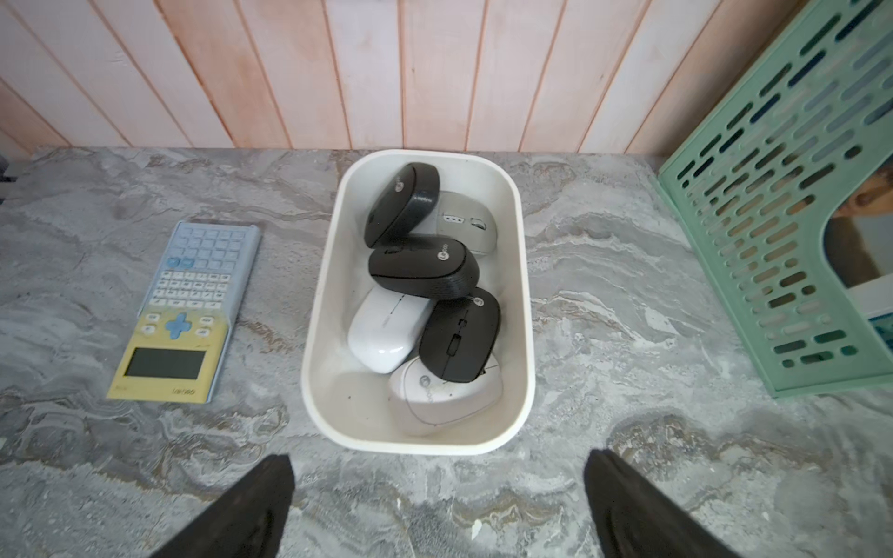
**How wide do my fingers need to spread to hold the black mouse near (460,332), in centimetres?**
about 5.7 centimetres

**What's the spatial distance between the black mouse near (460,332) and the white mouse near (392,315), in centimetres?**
about 6.2 centimetres

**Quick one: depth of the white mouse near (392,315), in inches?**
about 10.8 inches

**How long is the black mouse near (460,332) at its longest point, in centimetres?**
about 8.4 centimetres

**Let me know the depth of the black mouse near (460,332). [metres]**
about 0.255 metres

